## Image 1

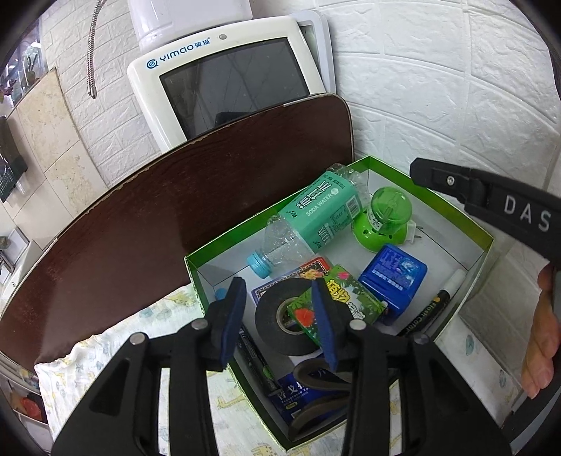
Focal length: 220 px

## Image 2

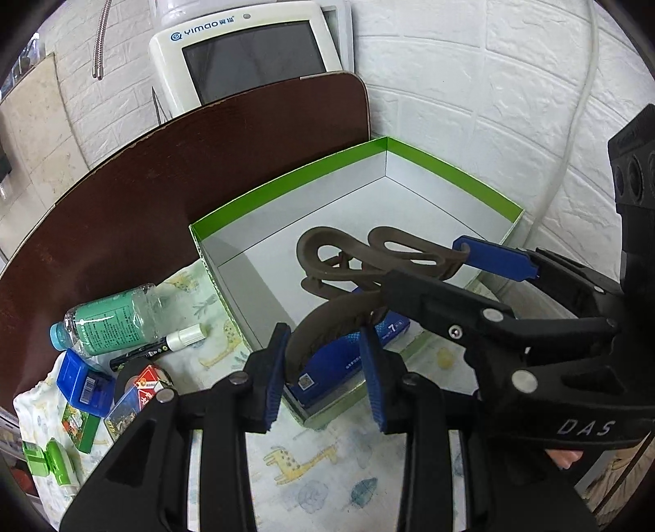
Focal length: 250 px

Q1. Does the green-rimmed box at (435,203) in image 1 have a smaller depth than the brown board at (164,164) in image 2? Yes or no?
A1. no

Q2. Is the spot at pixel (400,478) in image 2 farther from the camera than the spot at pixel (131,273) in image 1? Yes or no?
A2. no

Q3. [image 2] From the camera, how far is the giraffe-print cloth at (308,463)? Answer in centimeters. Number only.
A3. 14.2

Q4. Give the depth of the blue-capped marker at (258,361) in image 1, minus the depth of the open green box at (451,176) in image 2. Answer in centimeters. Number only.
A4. -9.1

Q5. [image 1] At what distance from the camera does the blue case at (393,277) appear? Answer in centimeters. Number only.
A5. 16.6

